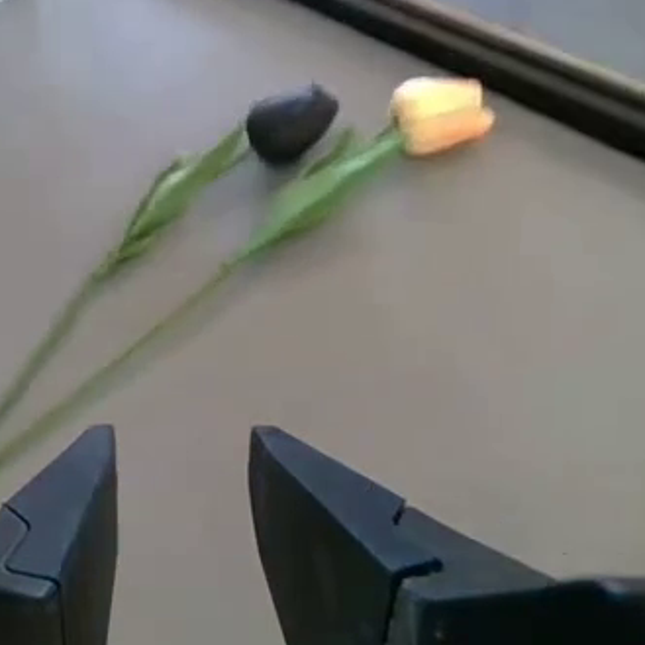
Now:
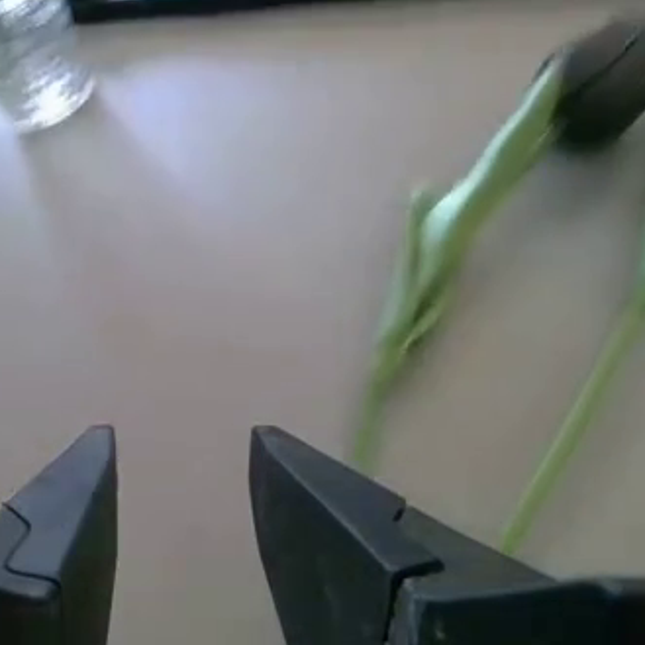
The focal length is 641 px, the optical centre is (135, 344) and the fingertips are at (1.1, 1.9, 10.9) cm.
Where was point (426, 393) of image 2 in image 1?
[114, 294]
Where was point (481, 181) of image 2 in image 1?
[194, 168]
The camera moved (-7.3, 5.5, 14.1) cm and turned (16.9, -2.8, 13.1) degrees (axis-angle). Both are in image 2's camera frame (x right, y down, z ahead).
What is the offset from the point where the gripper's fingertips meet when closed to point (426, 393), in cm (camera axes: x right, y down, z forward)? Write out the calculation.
Match in image 1: (114, 294)
Lens distortion: small
Without the rotation = (114, 294) rotated by (-16.9, 2.8, -13.1) degrees = (156, 486)
Parallax in x = 156 − 426 = -270 px
Pixels from centre = 156 − 135 = 21 px
Depth = (focal length × move right − pixels from centre × move ahead) / parallax = (641 × (-7.3) − 21 × 14.1) / (-270) = (-4679.3 − 296.1) / (-270) = -4975.4 / (-270) = 18.4 cm
Right of the camera = (x − centre x) × depth / focal length = (426 − 135) × 18.4 / 641 = 8.4 cm
Down from the camera = (y − centre y) × depth / focal length = (393 − 344) × 18.4 / 641 = 1.4 cm
Offset = (right, down, depth) − fingertips = (8.4, 1.4, 18.4) − (1.1, 1.9, 10.9) = (7.3, -0.5, 7.5) cm
Would closing now pinch that exact spot? no
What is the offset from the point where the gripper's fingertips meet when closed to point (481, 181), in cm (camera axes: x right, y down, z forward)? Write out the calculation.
Match in image 1: (194, 168)
Lens distortion: small
Without the rotation = (194, 168) rotated by (-16.9, 2.8, -13.1) degrees = (204, 347)
Parallax in x = 204 − 481 = -277 px
Pixels from centre = 204 − 135 = 69 px
Depth = (focal length × move right − pixels from centre × move ahead) / parallax = (641 × (-7.3) − 69 × 14.1) / (-277) = (-4679.3 − 972.9) / (-277) = -5652.2 / (-277) = 20.4 cm
Right of the camera = (x − centre x) × depth / focal length = (481 − 135) × 20.4 / 641 = 11.0 cm
Down from the camera = (y − centre y) × depth / focal length = (181 − 344) × 20.4 / 641 = -5.2 cm
Offset = (right, down, depth) − fingertips = (11.0, -5.2, 20.4) − (1.1, 1.9, 10.9) = (9.9, -7.1, 9.5) cm
Would closing now pinch that exact spot? no
